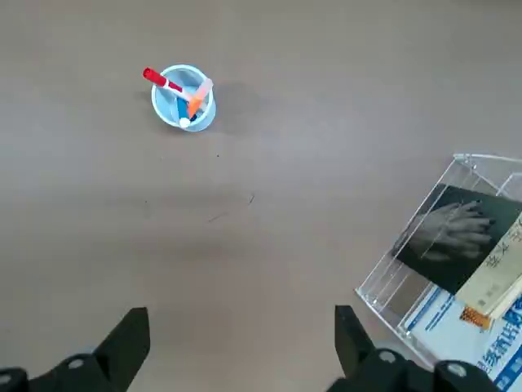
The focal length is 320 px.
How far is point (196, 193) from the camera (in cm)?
57.6
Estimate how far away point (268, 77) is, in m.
0.560
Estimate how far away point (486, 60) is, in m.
0.567
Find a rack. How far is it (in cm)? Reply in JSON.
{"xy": [394, 290], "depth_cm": 60.3}
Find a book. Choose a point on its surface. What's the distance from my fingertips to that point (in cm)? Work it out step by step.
Where the fingertips would meet: pixel (244, 308), depth ≈ 15.6 cm
Book: pixel (462, 242), depth ≈ 48.0 cm
Ahead = object depth - fingertip depth = 48.0 - 15.6 = 32.4 cm
Right of the fingertips ≈ 31.6 cm
Down from the fingertips ≈ 1.5 cm
Straight-line distance = sqrt(ahead^2 + right^2 + down^2) = sqrt(32.4^2 + 31.6^2 + 1.5^2) = 45.3 cm
